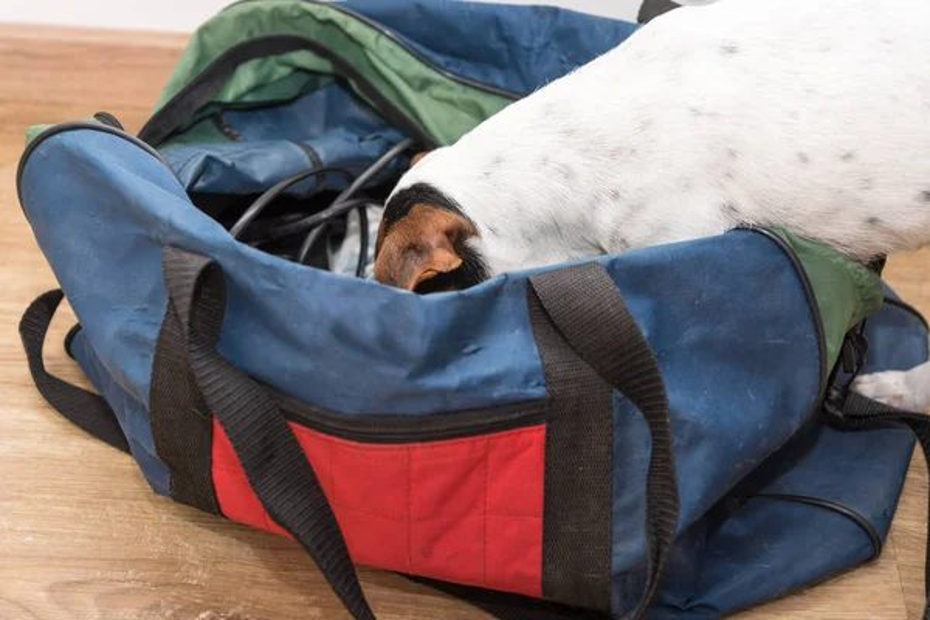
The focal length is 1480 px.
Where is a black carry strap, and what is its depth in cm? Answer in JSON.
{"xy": [59, 388], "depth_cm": 124.9}
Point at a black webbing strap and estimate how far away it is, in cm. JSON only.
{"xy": [574, 470], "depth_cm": 103.2}
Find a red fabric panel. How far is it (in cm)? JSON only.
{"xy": [420, 504], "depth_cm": 104.6}
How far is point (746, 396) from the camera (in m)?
1.044
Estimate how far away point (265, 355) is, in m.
1.034
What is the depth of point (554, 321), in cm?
99.1
